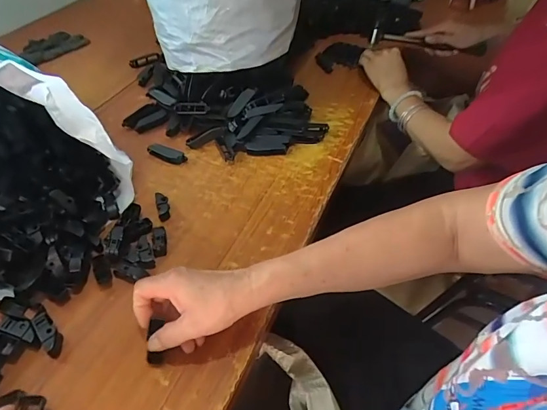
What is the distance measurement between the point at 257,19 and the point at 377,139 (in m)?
0.364

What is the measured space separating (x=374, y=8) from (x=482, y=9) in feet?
0.888

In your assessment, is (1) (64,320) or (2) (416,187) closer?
(1) (64,320)

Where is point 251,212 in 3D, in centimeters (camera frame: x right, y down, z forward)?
(-3.2, 1.1, 55.0)

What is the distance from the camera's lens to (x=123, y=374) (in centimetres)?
38.8

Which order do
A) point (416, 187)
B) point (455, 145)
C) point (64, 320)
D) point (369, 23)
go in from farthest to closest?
1. point (369, 23)
2. point (416, 187)
3. point (455, 145)
4. point (64, 320)

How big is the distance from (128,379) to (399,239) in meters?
0.313

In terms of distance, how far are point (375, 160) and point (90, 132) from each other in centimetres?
59.7

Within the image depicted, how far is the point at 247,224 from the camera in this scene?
53.3 cm

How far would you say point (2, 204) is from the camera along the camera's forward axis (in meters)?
0.463

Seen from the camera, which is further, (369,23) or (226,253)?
(369,23)

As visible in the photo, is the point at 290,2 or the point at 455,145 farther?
the point at 290,2

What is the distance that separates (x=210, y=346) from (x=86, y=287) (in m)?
0.181

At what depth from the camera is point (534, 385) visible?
0.250m

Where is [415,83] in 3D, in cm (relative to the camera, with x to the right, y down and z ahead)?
(34.3, -29.6, 95.6)

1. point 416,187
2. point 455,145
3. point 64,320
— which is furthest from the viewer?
point 416,187

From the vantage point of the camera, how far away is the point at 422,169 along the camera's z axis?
2.690 ft

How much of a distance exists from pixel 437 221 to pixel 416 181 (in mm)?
519

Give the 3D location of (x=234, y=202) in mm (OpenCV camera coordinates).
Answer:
(-60, -3, 563)

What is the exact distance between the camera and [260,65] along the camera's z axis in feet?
2.191

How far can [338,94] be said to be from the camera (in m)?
0.786

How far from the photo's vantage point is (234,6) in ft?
1.974

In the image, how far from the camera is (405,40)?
842 mm
